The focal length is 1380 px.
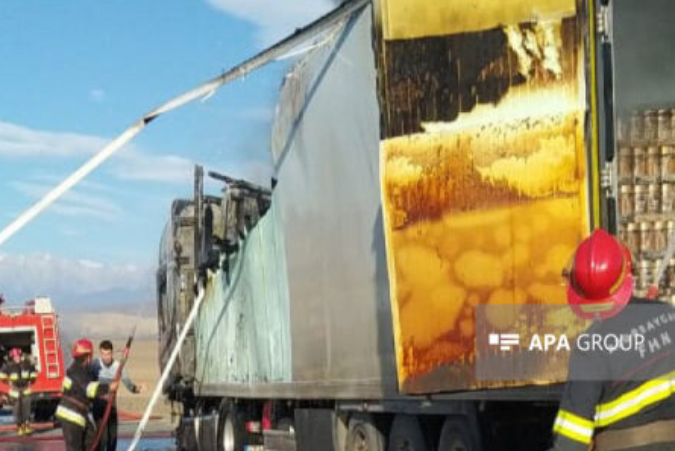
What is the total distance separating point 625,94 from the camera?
8.54 m

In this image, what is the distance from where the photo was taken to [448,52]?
294 inches

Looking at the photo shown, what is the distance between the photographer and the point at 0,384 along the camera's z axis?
31174 mm

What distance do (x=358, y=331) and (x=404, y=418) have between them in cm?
68

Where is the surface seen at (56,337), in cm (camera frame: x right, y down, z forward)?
(-655, 262, 3233)

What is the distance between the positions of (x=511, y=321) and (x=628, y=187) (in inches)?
60.2

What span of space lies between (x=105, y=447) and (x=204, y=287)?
2273mm

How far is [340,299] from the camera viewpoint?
32.8ft

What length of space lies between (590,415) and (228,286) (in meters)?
9.93

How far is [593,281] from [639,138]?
3.73m

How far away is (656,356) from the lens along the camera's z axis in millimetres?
4786

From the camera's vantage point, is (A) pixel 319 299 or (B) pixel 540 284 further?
(A) pixel 319 299

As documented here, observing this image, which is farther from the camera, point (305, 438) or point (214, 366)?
point (214, 366)

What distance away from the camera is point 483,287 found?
290 inches

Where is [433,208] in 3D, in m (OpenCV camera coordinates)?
(0.53, -0.09, 7.60)

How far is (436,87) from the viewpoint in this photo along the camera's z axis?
7.55 m

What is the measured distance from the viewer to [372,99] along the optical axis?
29.0ft

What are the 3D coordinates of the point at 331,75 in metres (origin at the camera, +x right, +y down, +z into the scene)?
(-0.04, -1.06, 9.73)

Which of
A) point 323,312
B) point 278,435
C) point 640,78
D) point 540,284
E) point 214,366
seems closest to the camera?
point 540,284

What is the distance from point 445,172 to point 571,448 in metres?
3.01

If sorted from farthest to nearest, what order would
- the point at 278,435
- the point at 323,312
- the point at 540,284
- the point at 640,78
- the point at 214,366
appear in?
1. the point at 214,366
2. the point at 278,435
3. the point at 323,312
4. the point at 640,78
5. the point at 540,284

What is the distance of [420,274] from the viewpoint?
7616mm

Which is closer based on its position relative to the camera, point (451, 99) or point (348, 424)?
point (451, 99)
